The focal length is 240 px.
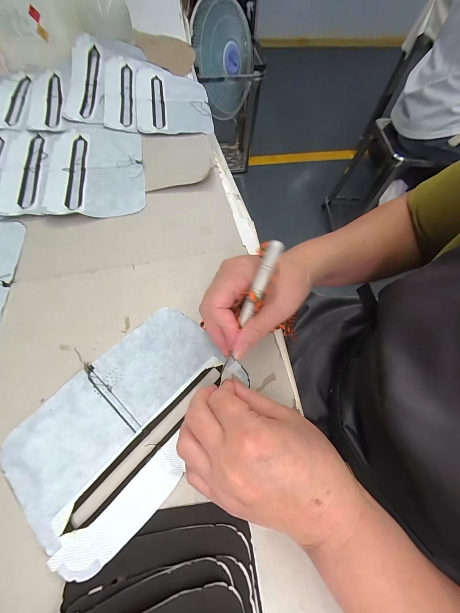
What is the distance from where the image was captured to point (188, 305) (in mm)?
272

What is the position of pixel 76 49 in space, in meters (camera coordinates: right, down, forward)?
(-0.297, -0.498, 0.474)

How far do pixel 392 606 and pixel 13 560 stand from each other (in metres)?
0.25

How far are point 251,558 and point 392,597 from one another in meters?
0.09

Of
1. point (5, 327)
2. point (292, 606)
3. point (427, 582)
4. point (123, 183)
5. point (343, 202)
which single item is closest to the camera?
point (427, 582)

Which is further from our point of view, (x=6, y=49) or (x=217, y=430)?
(x=6, y=49)

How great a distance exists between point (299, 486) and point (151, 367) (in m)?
0.16

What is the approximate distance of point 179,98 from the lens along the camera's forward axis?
1.517ft

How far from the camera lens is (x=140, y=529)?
184mm

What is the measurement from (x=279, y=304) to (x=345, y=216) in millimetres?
1543

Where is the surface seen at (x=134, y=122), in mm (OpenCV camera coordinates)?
(-167, -322, 428)

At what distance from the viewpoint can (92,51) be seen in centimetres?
47.6

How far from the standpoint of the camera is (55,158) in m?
0.37

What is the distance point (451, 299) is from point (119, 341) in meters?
0.30

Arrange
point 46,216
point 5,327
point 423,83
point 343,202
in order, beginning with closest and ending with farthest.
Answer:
point 5,327
point 46,216
point 423,83
point 343,202

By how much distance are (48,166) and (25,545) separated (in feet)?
1.46

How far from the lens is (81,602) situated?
0.16 metres

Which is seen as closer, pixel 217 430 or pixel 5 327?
pixel 217 430

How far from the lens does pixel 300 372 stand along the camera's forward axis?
41.4 cm

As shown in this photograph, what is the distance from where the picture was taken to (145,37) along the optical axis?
602 mm

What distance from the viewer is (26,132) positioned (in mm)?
398

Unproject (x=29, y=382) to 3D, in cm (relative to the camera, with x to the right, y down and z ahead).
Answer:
(-19.1, 7.3, 23.3)

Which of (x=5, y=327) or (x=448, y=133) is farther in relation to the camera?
(x=448, y=133)
